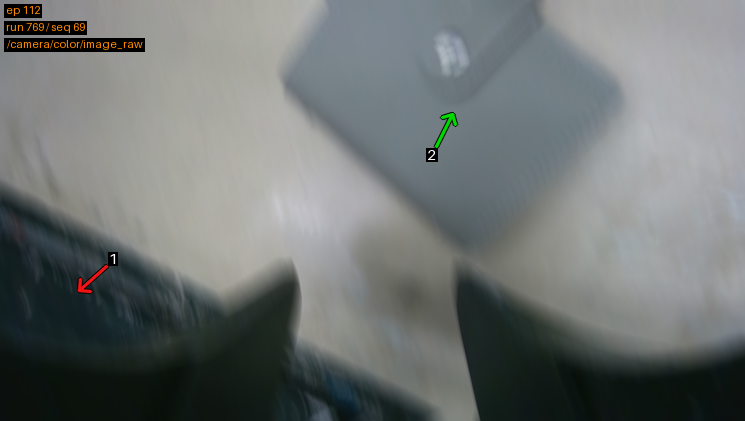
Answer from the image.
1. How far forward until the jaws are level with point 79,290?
about 46 mm
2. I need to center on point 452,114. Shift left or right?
right
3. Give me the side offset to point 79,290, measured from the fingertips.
186 mm left
